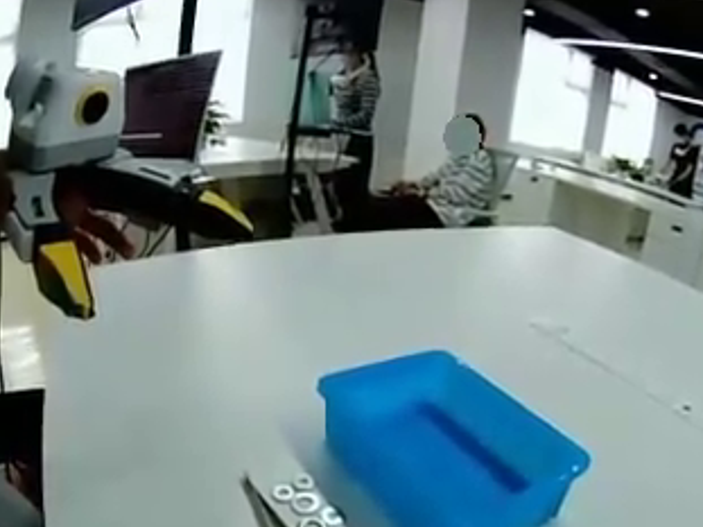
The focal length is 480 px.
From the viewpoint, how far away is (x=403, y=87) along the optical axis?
4560mm

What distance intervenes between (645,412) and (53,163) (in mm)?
558

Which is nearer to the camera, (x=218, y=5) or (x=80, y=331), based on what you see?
(x=80, y=331)

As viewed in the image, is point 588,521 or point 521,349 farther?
point 521,349

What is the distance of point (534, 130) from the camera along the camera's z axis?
500.7cm

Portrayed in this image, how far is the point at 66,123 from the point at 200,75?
2.234ft

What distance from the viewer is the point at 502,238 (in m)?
1.047

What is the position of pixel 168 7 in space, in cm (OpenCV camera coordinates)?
(-164.2, -232.6, 356.8)

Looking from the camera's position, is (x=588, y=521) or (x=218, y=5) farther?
(x=218, y=5)

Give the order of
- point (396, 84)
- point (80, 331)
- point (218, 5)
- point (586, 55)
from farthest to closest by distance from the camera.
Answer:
point (586, 55) → point (396, 84) → point (218, 5) → point (80, 331)

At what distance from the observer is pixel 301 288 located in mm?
658

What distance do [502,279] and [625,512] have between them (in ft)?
1.680

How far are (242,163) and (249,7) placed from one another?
2638 millimetres

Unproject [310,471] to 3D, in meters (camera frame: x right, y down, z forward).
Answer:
(-0.032, 0.146, 0.317)

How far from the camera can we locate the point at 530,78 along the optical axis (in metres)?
4.853

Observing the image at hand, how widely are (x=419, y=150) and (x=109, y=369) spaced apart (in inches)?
169.71

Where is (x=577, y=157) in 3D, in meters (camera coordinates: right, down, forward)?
(2.658, -1.419, 5.291)

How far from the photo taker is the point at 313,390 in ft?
1.381

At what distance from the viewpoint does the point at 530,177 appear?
128.09 inches

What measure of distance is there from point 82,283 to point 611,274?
3.042ft

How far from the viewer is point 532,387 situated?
443mm

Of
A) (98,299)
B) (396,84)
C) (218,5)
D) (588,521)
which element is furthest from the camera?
(396,84)

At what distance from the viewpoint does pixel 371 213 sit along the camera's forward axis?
2396 mm
